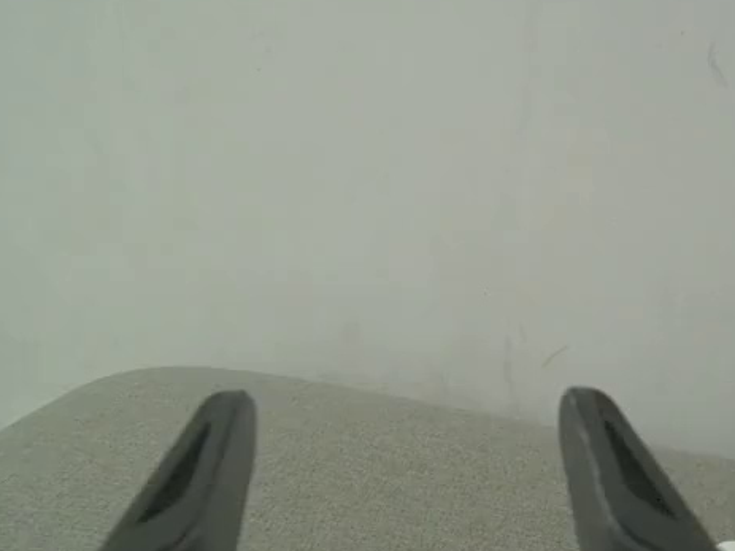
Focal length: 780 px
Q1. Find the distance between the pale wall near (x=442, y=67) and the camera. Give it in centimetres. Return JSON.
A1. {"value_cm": 58.2}

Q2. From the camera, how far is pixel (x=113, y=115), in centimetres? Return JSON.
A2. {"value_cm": 70.4}

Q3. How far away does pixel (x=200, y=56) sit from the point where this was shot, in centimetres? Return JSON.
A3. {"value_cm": 65.5}

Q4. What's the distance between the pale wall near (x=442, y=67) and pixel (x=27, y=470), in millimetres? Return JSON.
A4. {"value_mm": 383}

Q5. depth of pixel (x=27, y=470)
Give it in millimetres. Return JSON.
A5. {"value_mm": 447}

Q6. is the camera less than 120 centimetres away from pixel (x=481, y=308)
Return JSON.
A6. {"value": true}

